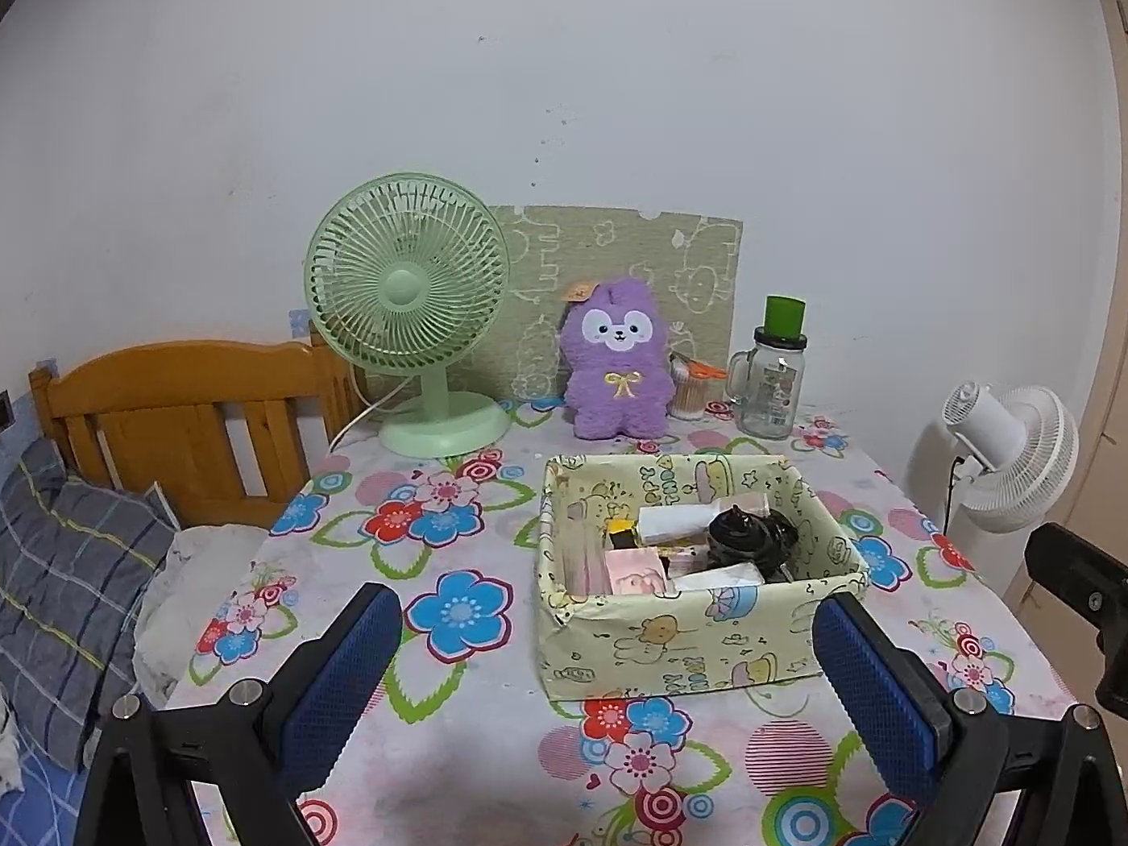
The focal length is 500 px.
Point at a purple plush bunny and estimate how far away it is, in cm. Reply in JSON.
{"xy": [615, 335], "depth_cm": 61.9}
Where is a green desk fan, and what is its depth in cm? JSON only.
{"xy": [408, 263], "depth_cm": 42.4}
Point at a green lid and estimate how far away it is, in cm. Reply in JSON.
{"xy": [785, 313], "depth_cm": 58.4}
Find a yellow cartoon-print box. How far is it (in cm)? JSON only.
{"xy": [718, 637], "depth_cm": 26.1}
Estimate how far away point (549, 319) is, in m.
0.698
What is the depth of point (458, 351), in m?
0.518
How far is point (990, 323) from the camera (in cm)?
75.1
